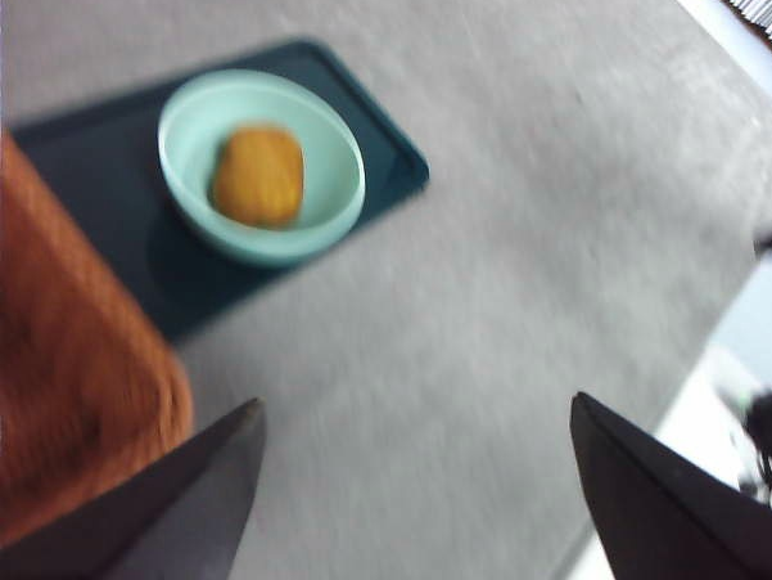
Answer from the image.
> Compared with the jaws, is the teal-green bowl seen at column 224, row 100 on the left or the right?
left
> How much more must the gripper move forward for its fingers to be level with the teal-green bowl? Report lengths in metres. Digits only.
0.284
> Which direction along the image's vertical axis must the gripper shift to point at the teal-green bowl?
up
